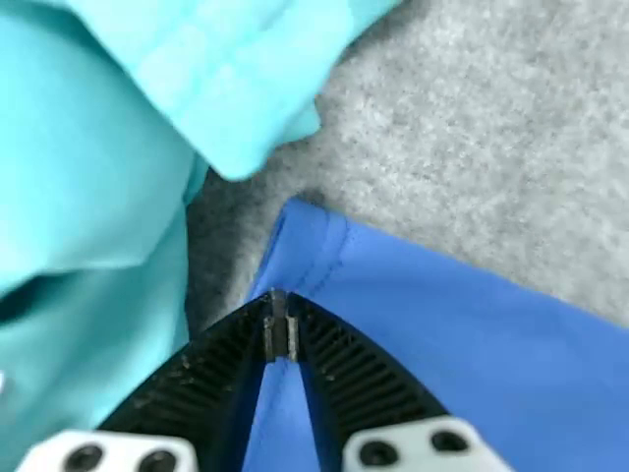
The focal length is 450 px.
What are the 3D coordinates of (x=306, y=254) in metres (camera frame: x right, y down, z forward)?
(0.001, 0.007, 0.137)

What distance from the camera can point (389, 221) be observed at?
13.7 centimetres

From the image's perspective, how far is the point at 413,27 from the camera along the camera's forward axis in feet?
0.410

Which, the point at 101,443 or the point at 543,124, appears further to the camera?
the point at 543,124

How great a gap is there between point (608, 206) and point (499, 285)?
4.2 centimetres

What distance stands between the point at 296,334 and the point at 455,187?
0.066 m

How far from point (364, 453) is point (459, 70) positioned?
10.6 centimetres

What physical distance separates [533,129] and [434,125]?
0.100 feet

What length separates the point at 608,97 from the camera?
5.32 inches

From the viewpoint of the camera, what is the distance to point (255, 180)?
5.24 inches

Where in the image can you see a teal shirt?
(109, 147)

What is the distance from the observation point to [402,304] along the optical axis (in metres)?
0.145

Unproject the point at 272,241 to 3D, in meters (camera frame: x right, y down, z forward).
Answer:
(-0.009, 0.003, 0.137)

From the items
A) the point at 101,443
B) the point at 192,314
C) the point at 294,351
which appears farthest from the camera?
the point at 192,314

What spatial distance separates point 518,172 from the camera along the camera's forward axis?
5.41 inches

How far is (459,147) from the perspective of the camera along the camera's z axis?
0.134 metres

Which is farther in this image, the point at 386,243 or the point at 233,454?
the point at 386,243

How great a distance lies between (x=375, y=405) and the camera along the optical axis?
85 mm
